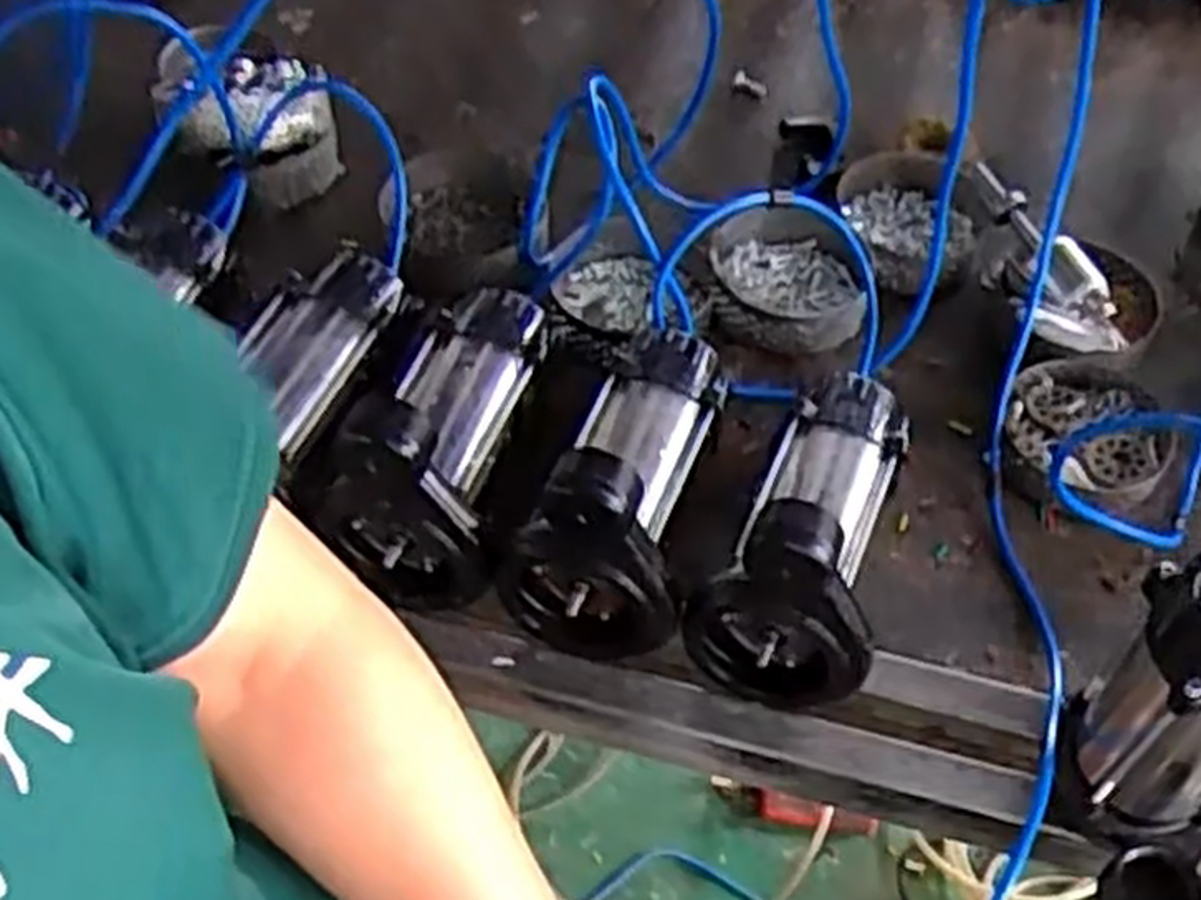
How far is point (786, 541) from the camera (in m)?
0.79
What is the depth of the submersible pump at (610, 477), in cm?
85.6
